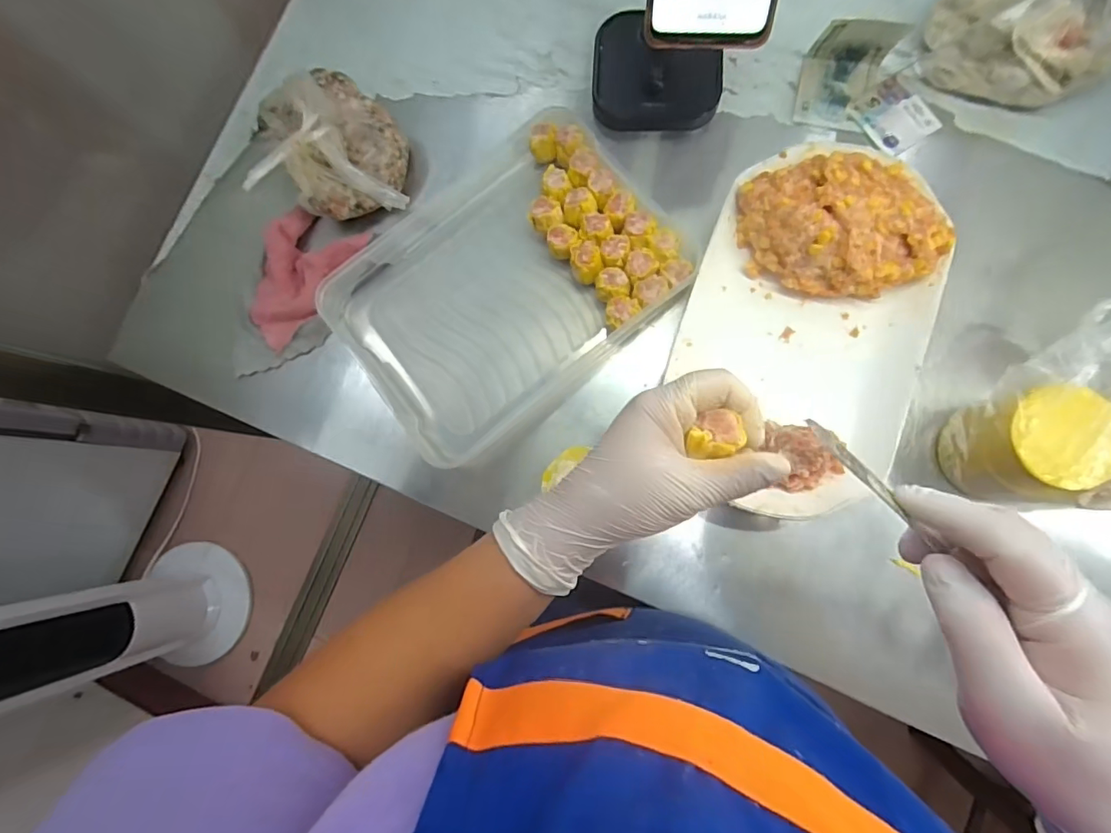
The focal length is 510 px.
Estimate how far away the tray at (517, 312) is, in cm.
48.5
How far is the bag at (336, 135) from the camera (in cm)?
49.6
